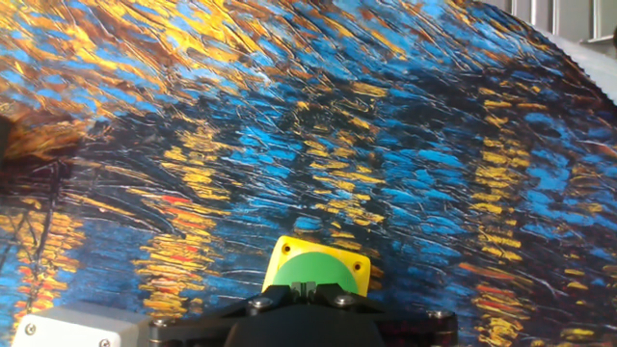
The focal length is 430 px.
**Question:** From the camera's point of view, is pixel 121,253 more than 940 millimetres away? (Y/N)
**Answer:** N.

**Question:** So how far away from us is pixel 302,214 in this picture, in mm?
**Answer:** 384

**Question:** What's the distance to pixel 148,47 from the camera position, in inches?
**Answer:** 16.1

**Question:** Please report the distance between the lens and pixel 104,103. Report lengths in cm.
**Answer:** 39.9

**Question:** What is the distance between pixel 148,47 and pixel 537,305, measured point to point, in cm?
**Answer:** 41.6

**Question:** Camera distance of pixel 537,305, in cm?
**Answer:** 37.4

